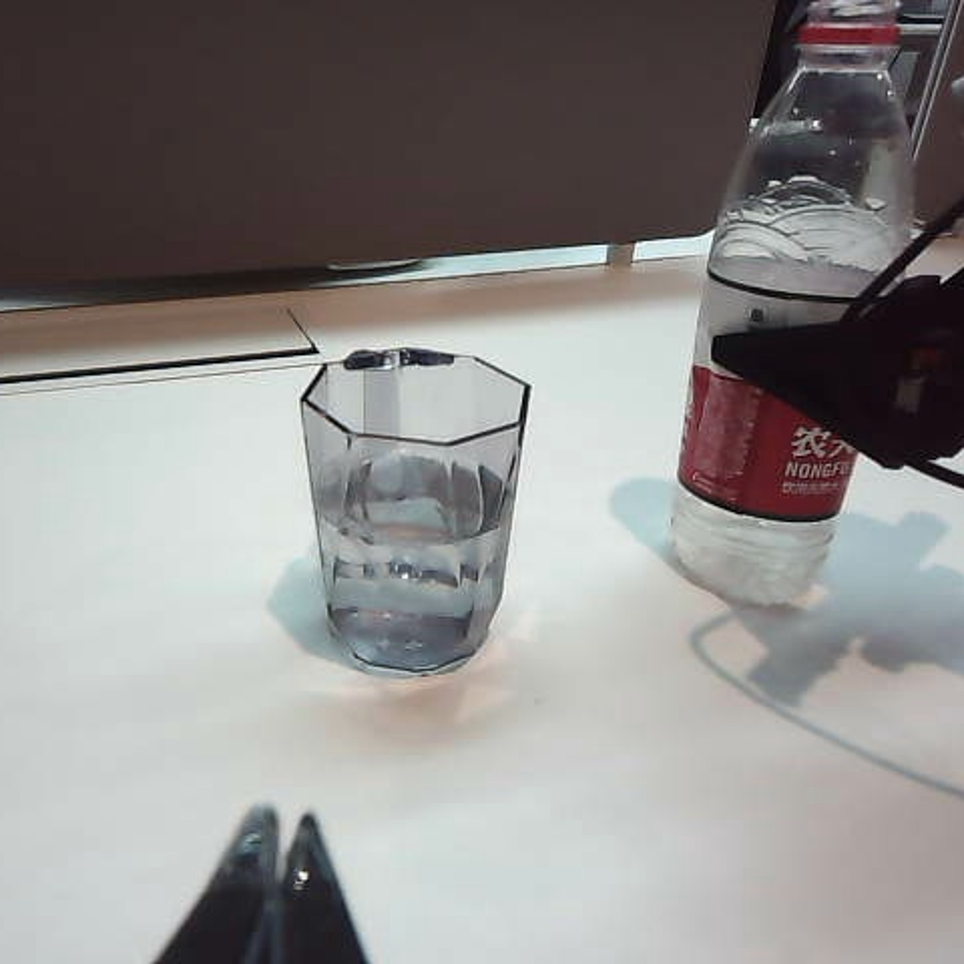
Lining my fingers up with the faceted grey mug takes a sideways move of 2 cm to the right.
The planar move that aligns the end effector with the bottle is 15 cm to the right and 1 cm up.
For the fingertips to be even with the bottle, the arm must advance 26 cm.
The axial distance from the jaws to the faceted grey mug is 20 cm.
